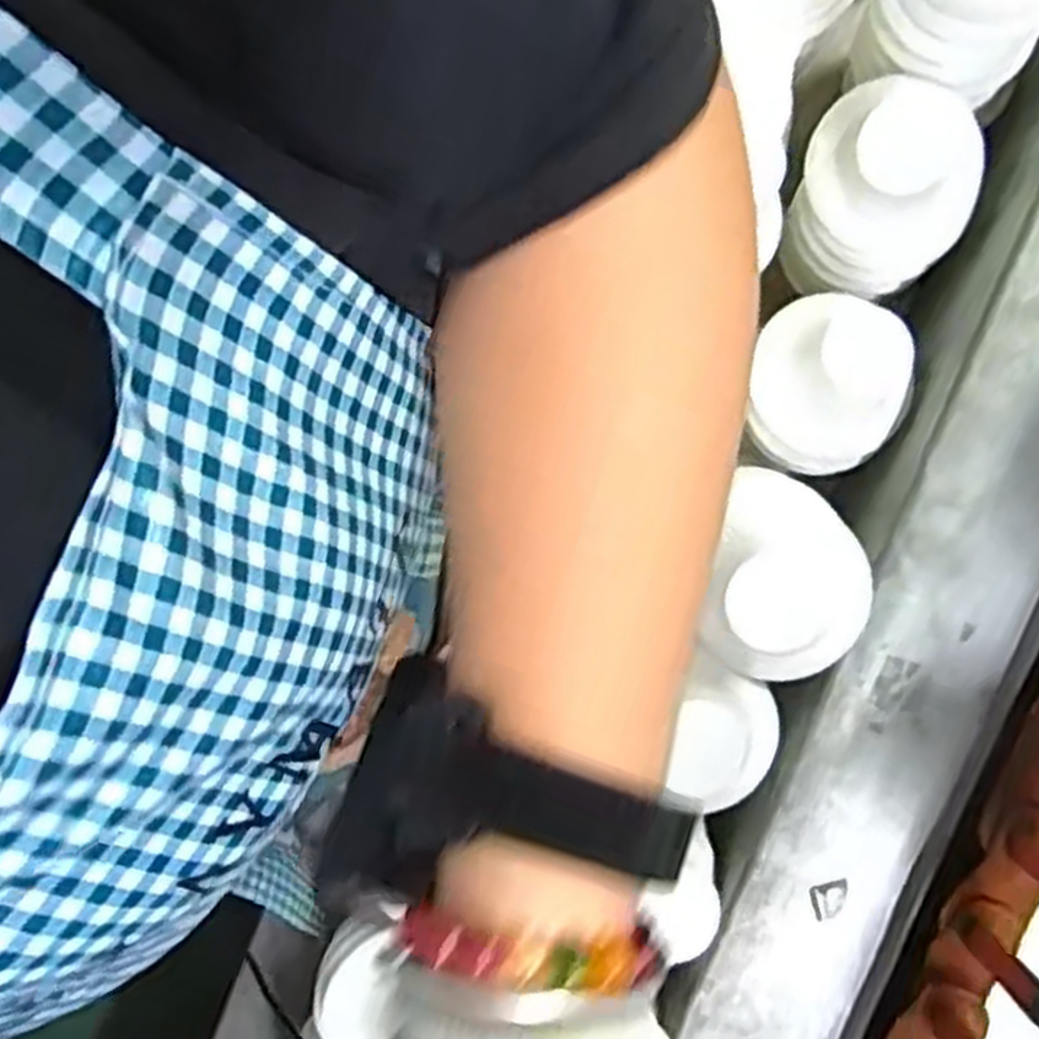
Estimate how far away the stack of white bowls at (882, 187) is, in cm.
63.3
